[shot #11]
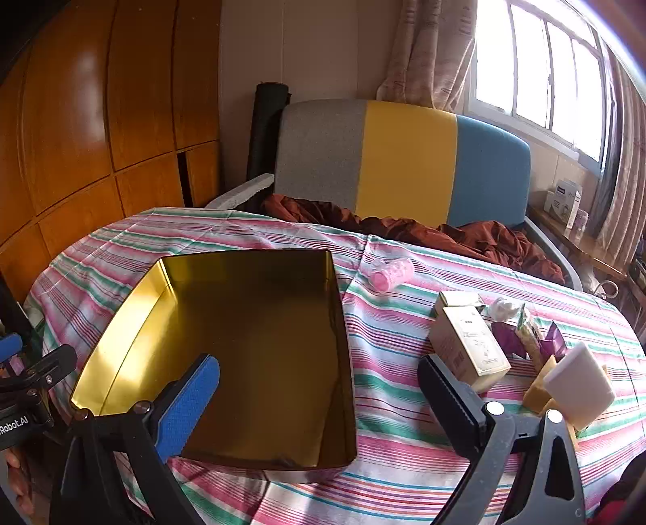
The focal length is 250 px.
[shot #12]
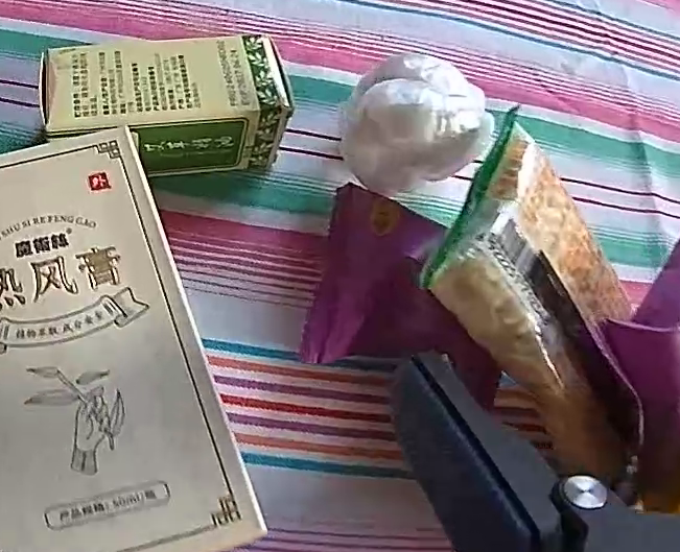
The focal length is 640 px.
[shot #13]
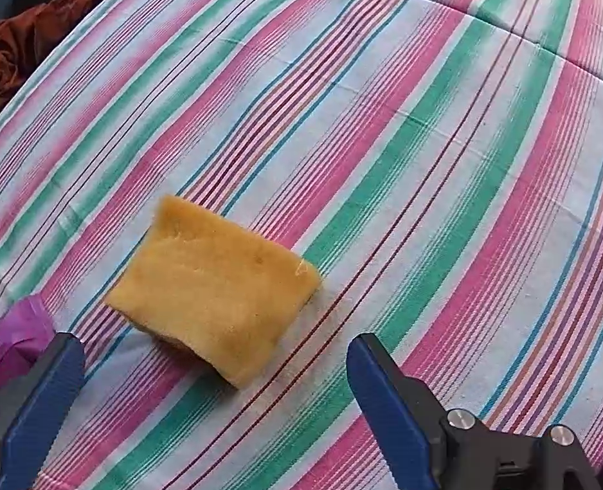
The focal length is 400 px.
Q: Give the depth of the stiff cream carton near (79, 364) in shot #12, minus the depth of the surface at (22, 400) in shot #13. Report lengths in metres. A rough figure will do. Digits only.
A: 0.05
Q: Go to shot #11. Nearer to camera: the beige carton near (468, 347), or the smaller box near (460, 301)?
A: beige carton
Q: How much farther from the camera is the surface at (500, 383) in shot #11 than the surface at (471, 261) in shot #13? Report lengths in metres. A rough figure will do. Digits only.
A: 0.07
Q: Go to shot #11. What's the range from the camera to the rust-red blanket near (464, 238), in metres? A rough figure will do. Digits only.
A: 0.57
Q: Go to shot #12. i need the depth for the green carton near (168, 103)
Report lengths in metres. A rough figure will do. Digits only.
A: 0.17
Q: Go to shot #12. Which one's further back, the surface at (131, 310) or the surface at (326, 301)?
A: surface at (326, 301)
